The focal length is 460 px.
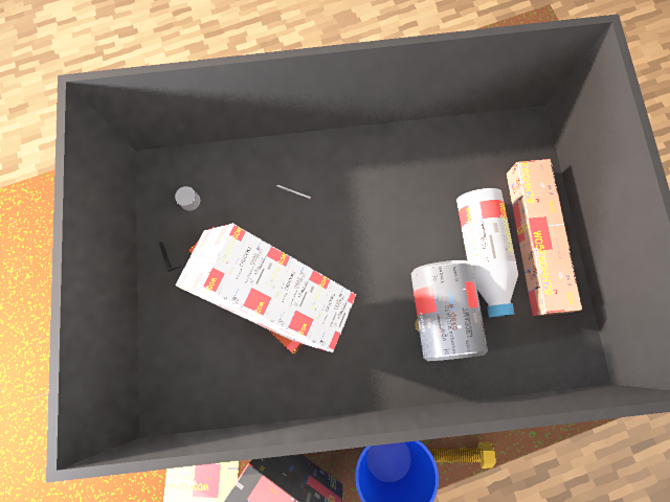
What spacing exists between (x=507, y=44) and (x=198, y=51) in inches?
50.84

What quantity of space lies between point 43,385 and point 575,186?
0.73 meters

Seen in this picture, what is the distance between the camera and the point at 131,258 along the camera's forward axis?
598mm

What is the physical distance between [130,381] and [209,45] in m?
1.31

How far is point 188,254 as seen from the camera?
616 millimetres

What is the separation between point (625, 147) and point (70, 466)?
628 mm

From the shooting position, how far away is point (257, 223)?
62.3cm

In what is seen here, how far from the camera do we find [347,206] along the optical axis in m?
0.63

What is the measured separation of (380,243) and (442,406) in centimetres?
21.6

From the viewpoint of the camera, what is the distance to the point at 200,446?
44.8cm

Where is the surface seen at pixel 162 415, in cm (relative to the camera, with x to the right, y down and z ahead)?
(-21.2, 20.3, 57.0)

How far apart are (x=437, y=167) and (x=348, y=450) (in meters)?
0.39

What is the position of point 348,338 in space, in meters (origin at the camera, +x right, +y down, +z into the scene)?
(0.017, 0.111, 0.587)

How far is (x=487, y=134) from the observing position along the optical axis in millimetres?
646

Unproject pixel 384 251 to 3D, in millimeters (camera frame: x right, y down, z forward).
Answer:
(66, 1, 611)

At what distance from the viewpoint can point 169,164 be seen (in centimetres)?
64.5

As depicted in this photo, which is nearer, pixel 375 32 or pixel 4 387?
pixel 4 387

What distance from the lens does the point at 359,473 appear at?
479 millimetres

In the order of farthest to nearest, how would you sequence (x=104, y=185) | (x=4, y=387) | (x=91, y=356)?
(x=4, y=387), (x=104, y=185), (x=91, y=356)

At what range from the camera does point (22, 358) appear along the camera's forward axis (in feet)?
1.94

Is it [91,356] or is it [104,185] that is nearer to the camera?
[91,356]

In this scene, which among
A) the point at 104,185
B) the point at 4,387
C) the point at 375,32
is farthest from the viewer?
the point at 375,32

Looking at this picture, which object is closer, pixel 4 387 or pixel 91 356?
pixel 91 356
